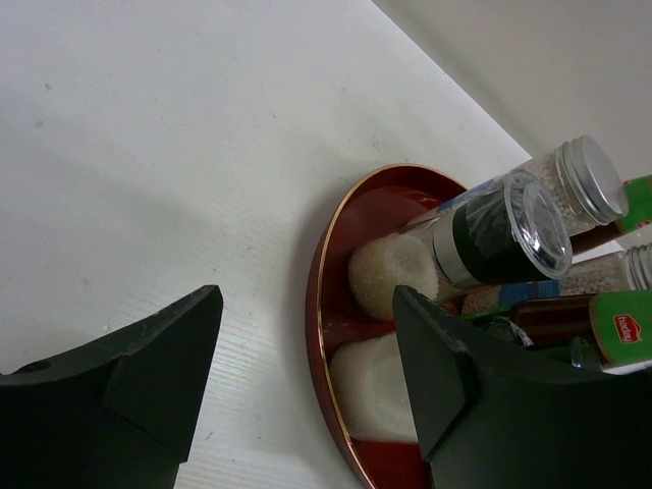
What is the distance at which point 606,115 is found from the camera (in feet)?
1.829

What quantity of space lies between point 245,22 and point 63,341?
27.3 cm

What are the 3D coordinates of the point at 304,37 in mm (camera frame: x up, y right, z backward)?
(195, -13, -362)

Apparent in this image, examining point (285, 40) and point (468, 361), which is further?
point (285, 40)

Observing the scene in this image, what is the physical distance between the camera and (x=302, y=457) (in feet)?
0.759

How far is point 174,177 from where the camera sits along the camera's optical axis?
240 mm

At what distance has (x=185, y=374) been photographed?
4.50 inches

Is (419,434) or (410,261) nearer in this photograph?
(419,434)

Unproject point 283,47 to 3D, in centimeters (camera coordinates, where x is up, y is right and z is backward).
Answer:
(17.5, -3.0, -34.0)

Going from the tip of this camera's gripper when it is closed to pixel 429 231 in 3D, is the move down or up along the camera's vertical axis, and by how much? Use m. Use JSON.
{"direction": "up", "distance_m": 0.028}

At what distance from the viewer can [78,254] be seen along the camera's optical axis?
0.196 meters

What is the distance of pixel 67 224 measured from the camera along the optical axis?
0.647 feet

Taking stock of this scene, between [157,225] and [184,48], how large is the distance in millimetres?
138

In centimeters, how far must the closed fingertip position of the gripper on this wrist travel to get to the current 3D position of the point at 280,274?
11.5

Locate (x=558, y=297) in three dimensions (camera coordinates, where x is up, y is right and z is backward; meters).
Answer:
(-0.030, 0.153, -0.250)

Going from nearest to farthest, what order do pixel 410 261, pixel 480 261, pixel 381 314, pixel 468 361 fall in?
pixel 468 361 < pixel 480 261 < pixel 410 261 < pixel 381 314

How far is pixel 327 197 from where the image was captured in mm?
313

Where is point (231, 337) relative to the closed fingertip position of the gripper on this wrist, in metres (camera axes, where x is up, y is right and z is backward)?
(-0.034, -0.045, -0.080)

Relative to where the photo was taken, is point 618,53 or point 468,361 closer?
point 468,361

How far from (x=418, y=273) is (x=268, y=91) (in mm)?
185

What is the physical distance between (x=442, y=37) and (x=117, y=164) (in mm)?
470

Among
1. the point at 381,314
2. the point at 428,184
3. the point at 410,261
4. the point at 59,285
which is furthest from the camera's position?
the point at 428,184

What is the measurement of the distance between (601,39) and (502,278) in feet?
1.473

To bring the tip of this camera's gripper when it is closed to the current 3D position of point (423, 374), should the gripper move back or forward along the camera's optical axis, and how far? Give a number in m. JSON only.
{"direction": "back", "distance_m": 0.042}

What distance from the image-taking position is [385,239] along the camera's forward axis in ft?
0.917

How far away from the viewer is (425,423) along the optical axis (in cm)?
10.6
